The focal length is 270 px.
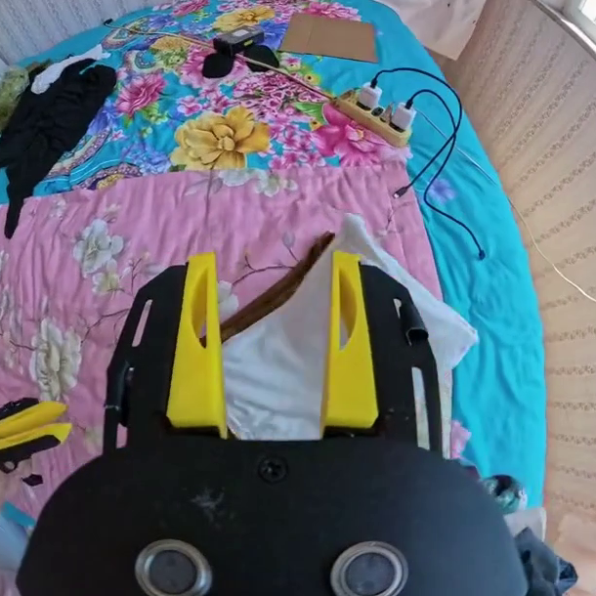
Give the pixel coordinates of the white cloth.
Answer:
(282, 371)

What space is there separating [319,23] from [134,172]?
90.6cm

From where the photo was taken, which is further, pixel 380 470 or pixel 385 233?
pixel 385 233

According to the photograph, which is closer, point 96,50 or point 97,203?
point 97,203

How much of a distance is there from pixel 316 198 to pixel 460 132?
52.4 centimetres

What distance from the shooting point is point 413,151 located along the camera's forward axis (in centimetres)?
62.0

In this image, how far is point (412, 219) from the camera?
0.583 meters

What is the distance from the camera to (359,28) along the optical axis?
70.9 centimetres

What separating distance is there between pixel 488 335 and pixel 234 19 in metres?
1.389

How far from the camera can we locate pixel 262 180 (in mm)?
590

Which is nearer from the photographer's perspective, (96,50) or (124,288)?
(124,288)

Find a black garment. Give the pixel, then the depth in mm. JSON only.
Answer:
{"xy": [43, 127], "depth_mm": 550}

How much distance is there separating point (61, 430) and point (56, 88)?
1.208m

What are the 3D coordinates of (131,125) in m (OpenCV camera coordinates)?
(-0.498, -0.502, 0.612)

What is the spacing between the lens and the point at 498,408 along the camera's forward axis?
50.5cm

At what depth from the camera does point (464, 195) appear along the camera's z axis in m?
0.601

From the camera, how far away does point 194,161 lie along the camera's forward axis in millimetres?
594

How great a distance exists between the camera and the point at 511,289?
55.4cm

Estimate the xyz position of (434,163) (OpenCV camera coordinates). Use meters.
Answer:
(0.367, -0.337, 0.615)
